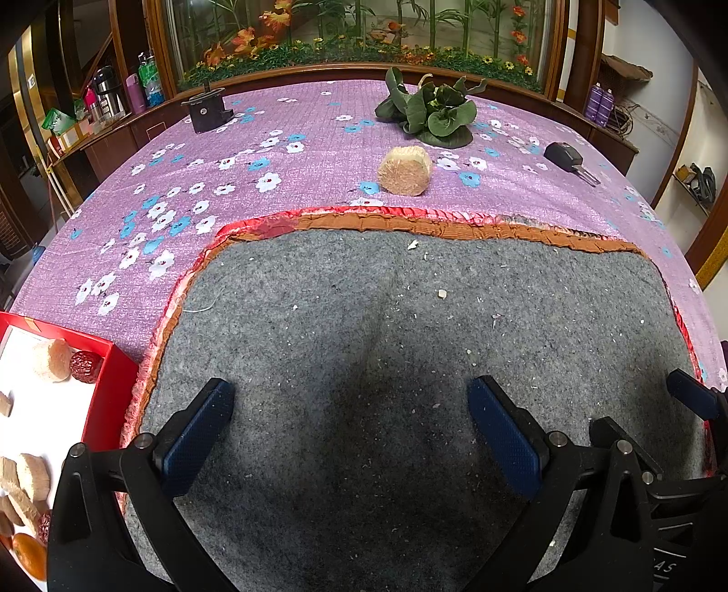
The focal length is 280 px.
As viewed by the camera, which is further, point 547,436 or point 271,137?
point 271,137

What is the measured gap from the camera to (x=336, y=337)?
0.415 ft

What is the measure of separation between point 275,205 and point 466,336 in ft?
0.523

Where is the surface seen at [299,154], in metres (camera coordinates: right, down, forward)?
(-0.050, -0.145, 0.252)

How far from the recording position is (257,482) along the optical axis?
8.8 centimetres

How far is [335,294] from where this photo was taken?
0.139 meters

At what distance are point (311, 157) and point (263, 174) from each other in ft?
0.163

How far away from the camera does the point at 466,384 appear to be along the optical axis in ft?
0.368

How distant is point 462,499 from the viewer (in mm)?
82

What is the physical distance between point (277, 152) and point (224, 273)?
0.178 metres

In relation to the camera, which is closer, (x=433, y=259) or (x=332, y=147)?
(x=433, y=259)

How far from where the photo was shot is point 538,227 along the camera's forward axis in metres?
0.166

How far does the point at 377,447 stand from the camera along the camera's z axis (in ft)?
0.321

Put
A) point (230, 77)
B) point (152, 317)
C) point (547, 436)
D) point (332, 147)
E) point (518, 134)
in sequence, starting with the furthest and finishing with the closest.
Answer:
point (230, 77) > point (518, 134) > point (332, 147) > point (152, 317) > point (547, 436)

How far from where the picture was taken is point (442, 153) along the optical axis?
249mm

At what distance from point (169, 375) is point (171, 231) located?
13.3 cm

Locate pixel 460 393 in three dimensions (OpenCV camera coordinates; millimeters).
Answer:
(48, 41, 110)
